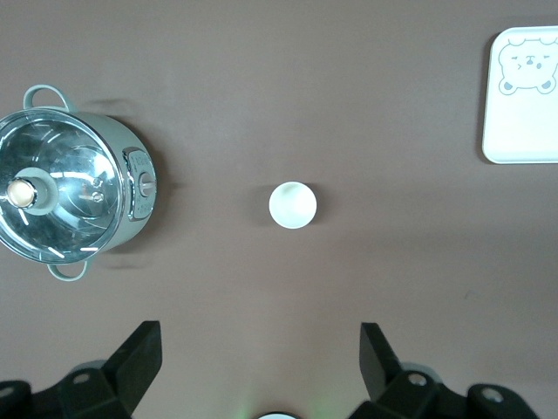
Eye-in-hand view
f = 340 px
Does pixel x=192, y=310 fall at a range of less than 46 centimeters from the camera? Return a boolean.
false
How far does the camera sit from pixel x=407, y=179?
Its depth is about 61.3 centimeters.
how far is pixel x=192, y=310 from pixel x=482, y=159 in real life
roughly 62.1 centimeters
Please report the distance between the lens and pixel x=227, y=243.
Approximately 65.6 centimeters.
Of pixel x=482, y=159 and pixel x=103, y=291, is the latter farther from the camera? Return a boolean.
true
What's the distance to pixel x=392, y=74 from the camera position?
Depth: 58.3 centimeters.
